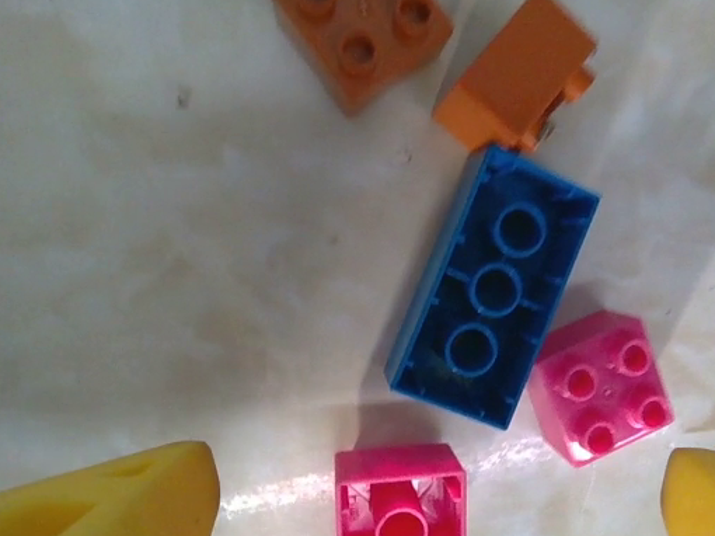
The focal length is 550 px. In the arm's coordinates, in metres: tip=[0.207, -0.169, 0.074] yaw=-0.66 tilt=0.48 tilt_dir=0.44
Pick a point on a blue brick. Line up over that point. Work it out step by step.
Blue brick: at (494, 289)
Spot straight below the gripper: (388, 389)
Gap right in the picture: about 0.025 m
Gap up in the picture: about 0.028 m
Picture right, in the arm's axes = (cos(yaw), sin(yaw)) = (cos(-0.66), sin(-0.66)) = (0.790, -0.613)
Picture up, in the arm's axes = (-sin(yaw), cos(yaw)) = (0.613, 0.790)
Move = gap right * picture right + gap up * picture up = 0.025 * (0.790, -0.613) + 0.028 * (0.613, 0.790) = (0.037, 0.007) m
Target = tip + move = (0.207, -0.169) + (0.037, 0.007) = (0.244, -0.162) m
Length of the move = sqrt(0.037^2 + 0.007^2) = 0.038 m
Lined up to begin with (within 0.02 m)? 0.038 >= 0.02, so no
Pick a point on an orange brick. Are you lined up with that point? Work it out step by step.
Orange brick: at (361, 16)
Spot straight below the gripper: (388, 389)
Gap right in the picture: about -0.010 m
Gap up in the picture: about 0.092 m
Picture right, in the arm's axes = (cos(yaw), sin(yaw)) = (cos(-0.66), sin(-0.66)) = (0.790, -0.613)
Picture up, in the arm's axes = (-sin(yaw), cos(yaw)) = (0.613, 0.790)
Move = gap right * picture right + gap up * picture up = -0.010 * (0.790, -0.613) + 0.092 * (0.613, 0.790) = (0.048, 0.079) m
Target = tip + move = (0.207, -0.169) + (0.048, 0.079) = (0.255, -0.090) m
Length of the move = sqrt(0.048^2 + 0.079^2) = 0.092 m
Lined up (within 0.02 m)? 0.092 >= 0.02, so no
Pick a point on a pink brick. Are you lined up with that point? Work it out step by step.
Pink brick: at (602, 387)
Spot straight below the gripper: (388, 389)
Gap right in the picture: about 0.054 m
Gap up in the picture: about 0.002 m
Picture right, in the arm's axes = (cos(yaw), sin(yaw)) = (cos(-0.66), sin(-0.66)) = (0.790, -0.613)
Picture up, in the arm's axes = (-sin(yaw), cos(yaw)) = (0.613, 0.790)
Move = gap right * picture right + gap up * picture up = 0.054 * (0.790, -0.613) + 0.002 * (0.613, 0.790) = (0.044, -0.032) m
Target = tip + move = (0.207, -0.169) + (0.044, -0.032) = (0.251, -0.201) m
Length of the move = sqrt(0.044^2 + (-0.032)^2) = 0.054 m
Lined up (within 0.02 m)? 0.054 >= 0.02, so no
